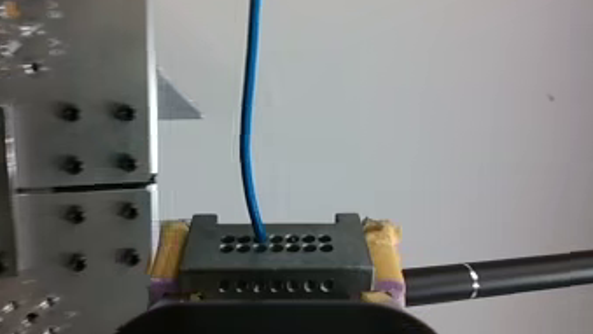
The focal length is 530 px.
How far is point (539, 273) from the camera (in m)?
0.45
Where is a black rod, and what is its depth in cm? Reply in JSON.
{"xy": [471, 280], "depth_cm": 43.3}
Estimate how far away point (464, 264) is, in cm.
44.7
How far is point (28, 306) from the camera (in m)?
0.32
